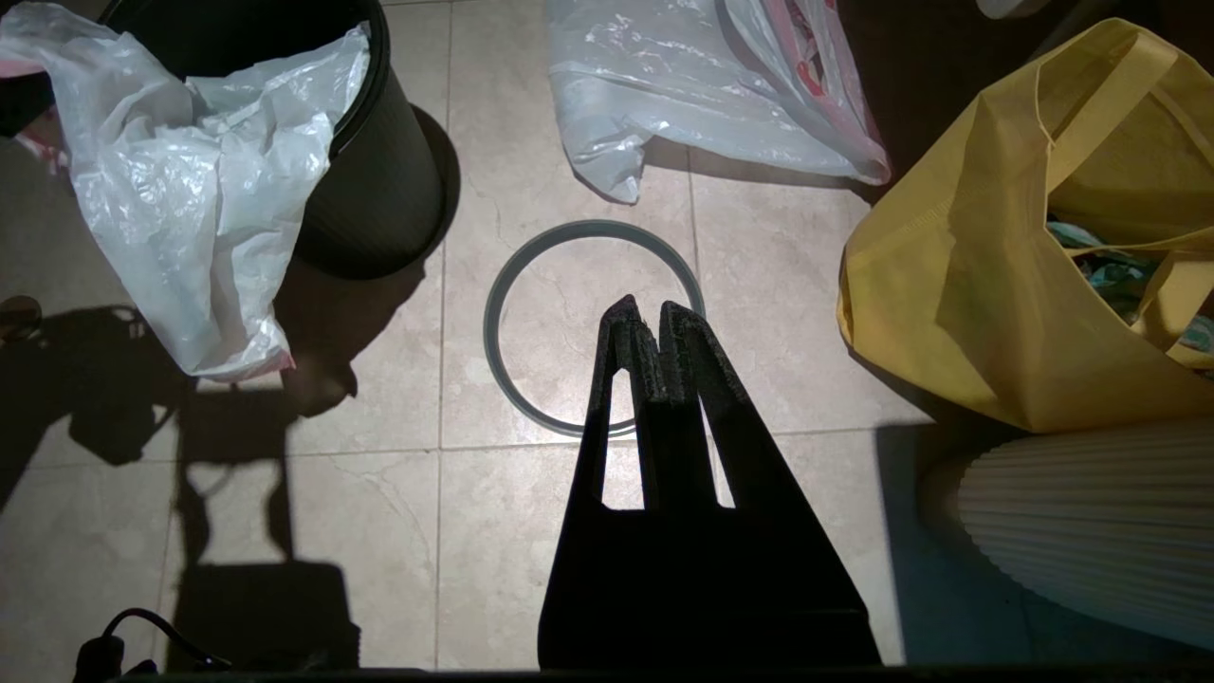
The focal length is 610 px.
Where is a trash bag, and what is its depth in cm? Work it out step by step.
Pixel: (714, 74)
Edges: (555, 103), (860, 88)
Size in pixels = sqrt((860 - 555)**2 + (103 - 88)**2) = 305 px
True size ~ 34.1 cm
Depth = focal length * true size / size in pixels = 610 * 34.1 / 305 = 68.2 cm
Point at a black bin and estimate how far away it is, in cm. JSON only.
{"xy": [373, 214], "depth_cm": 59.0}
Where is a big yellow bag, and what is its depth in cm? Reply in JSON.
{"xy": [975, 314], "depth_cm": 52.7}
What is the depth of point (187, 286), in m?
0.43
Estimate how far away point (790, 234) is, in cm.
70.8
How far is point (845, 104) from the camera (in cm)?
63.4
